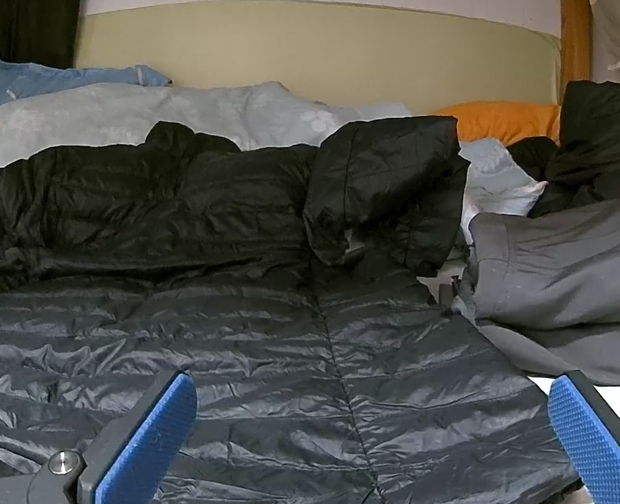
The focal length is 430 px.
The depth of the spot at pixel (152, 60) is 100.2 cm.
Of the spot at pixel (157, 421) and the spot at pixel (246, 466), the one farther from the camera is the spot at pixel (246, 466).
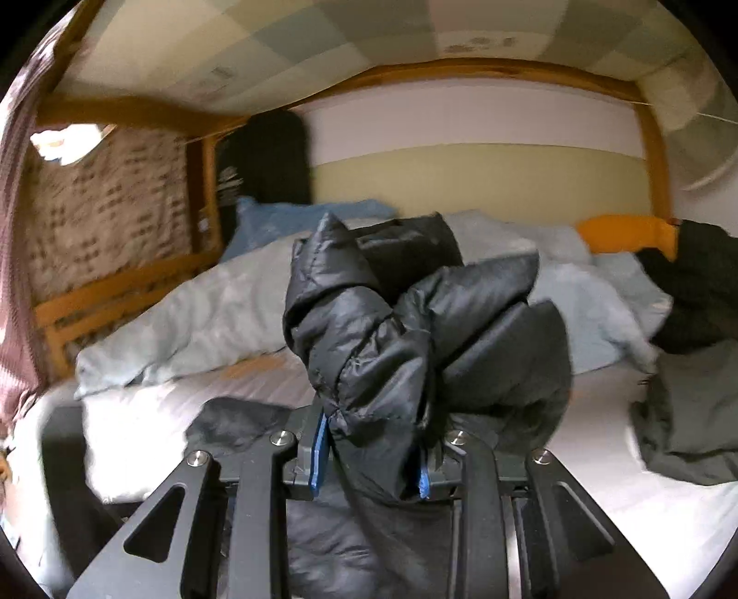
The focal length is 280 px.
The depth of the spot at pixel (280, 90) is 72.5 cm.
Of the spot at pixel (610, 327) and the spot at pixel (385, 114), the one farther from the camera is the spot at pixel (385, 114).
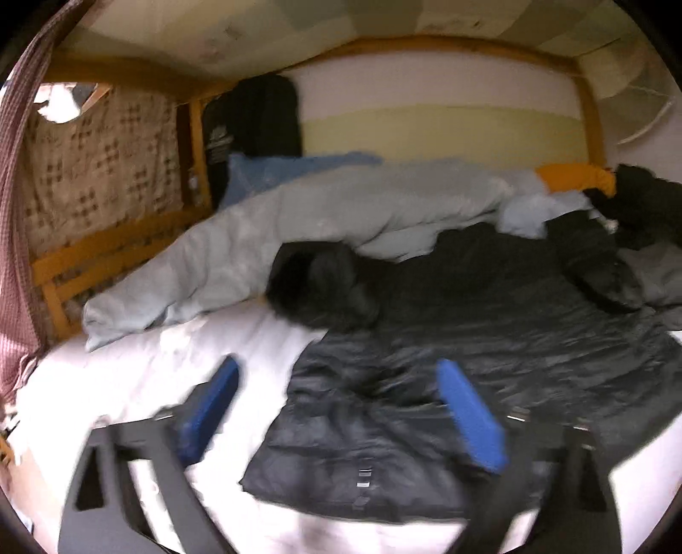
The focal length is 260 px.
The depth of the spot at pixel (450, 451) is 14.2 cm.
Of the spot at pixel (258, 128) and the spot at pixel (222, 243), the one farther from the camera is the spot at pixel (258, 128).
